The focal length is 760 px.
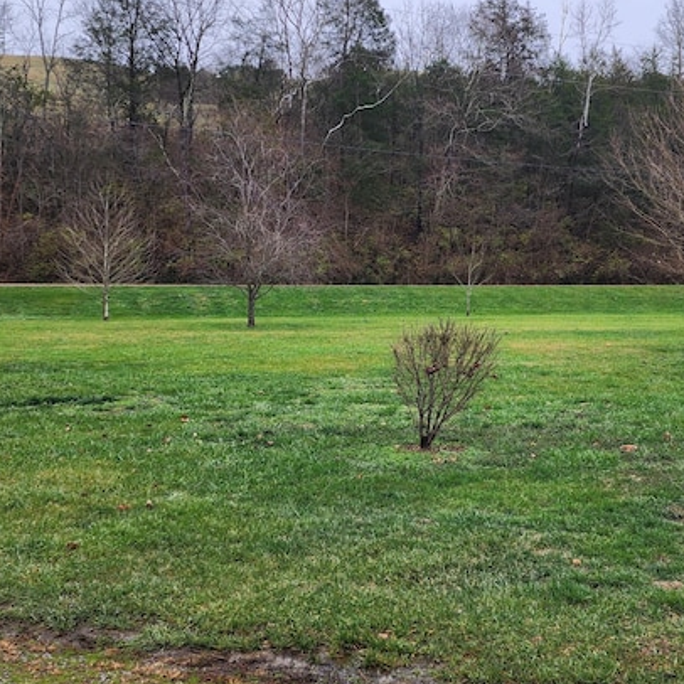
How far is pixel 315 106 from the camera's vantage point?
49211 mm

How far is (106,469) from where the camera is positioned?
6933mm

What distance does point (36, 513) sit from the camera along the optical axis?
5692mm

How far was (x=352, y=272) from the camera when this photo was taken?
4259 centimetres

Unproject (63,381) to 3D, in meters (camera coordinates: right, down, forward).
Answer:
(-4.33, 0.62, 12.38)

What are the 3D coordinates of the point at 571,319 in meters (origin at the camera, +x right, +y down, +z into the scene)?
(9.03, -0.90, 29.11)

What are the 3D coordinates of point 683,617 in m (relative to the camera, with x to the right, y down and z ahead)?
(1.68, 1.36, 3.60)

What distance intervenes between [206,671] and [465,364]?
186 inches

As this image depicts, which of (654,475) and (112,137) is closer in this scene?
(654,475)

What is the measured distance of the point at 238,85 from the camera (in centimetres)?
4954

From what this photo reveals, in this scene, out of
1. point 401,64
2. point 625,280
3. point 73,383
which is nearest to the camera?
point 73,383

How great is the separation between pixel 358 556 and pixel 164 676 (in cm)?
155

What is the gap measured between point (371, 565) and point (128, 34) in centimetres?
5126

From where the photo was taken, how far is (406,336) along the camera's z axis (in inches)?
314

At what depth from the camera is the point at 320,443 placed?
311 inches

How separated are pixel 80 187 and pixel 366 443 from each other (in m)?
42.3

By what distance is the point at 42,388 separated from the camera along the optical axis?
11.7 metres

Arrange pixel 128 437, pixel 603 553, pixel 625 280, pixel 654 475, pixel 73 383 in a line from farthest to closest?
pixel 625 280 > pixel 73 383 > pixel 128 437 > pixel 654 475 > pixel 603 553

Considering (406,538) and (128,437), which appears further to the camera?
(128,437)

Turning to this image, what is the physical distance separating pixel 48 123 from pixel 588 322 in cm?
3663

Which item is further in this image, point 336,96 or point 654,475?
point 336,96

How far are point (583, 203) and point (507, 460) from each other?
4778 centimetres

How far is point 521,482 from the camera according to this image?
6243 millimetres
